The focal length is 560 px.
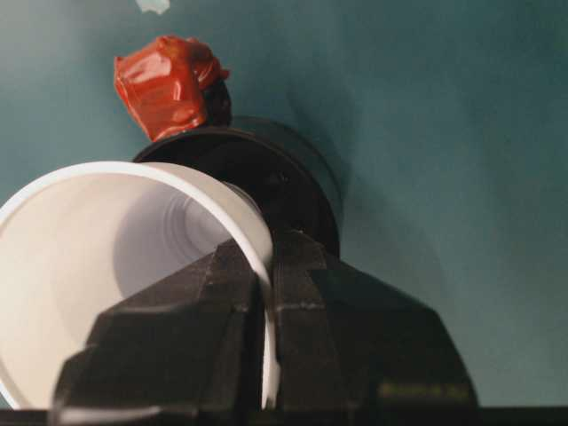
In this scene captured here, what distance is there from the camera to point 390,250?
0.227 meters

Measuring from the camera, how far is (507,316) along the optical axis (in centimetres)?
23.0

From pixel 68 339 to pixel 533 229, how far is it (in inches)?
6.85

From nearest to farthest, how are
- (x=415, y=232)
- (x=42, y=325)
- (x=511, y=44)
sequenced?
(x=42, y=325)
(x=511, y=44)
(x=415, y=232)

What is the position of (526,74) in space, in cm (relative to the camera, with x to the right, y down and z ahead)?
(8.6, -6.1, 20.3)

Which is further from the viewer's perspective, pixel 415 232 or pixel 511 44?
pixel 415 232

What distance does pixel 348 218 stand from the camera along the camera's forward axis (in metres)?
0.225

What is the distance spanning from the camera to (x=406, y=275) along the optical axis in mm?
230

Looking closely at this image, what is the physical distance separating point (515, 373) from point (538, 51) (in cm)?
13.2

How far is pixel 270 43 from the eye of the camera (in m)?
0.209

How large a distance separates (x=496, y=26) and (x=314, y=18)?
2.61 inches

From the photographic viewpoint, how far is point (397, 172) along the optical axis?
21.8 cm

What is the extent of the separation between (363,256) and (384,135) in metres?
0.050

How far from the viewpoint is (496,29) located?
0.200 m

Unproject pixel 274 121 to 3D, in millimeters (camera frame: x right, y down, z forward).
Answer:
(-8, -46, 216)

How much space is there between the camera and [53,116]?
0.225 meters

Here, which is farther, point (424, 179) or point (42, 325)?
point (424, 179)

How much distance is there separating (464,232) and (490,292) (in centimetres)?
2.9

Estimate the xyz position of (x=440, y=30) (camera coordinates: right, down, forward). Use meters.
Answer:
(0.053, -0.077, 0.202)

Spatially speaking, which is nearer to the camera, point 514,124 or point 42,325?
point 42,325

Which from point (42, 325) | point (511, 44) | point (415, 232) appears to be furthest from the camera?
point (415, 232)

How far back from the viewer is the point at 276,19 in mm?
207
